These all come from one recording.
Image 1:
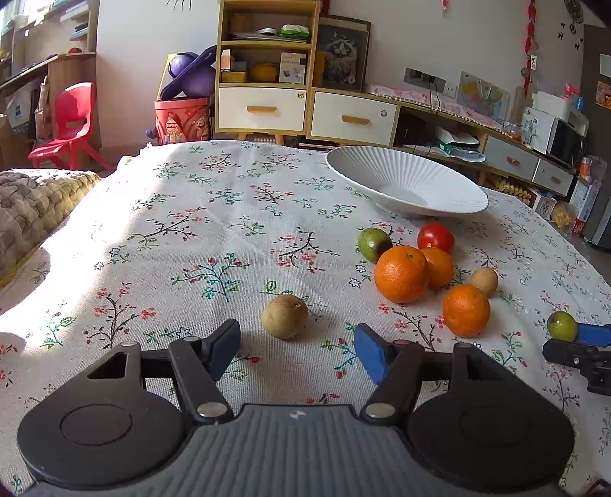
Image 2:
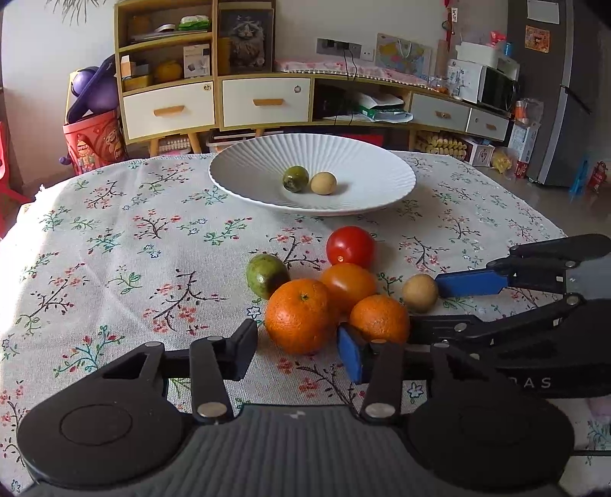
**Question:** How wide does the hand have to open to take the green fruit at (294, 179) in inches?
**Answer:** 1.1 inches

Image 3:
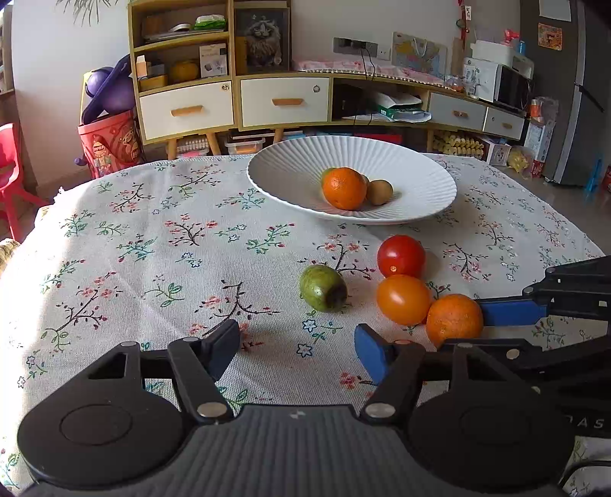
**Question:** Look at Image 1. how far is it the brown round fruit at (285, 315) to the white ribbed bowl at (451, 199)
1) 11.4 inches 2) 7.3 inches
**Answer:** 1)

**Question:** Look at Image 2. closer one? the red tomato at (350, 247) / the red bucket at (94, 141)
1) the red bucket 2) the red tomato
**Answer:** 2)

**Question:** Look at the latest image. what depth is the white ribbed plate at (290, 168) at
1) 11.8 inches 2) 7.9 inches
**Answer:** 1)

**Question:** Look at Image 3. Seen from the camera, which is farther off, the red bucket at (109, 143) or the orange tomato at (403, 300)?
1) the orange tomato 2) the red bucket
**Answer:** 2)

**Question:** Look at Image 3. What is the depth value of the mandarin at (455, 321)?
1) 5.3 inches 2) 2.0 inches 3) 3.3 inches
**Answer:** 1)

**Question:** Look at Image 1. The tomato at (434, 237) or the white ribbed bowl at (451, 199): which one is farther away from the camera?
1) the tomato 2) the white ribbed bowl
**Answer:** 2)

